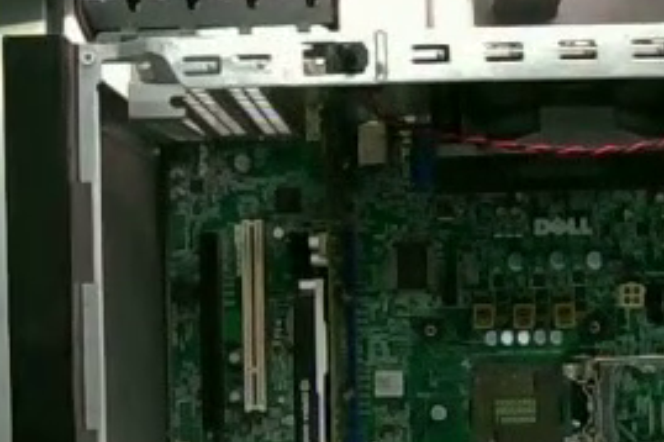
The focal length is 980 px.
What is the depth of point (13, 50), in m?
0.290
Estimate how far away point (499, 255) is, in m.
0.447
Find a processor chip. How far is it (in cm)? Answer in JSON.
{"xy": [517, 396], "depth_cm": 44.5}
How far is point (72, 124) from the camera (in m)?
0.295
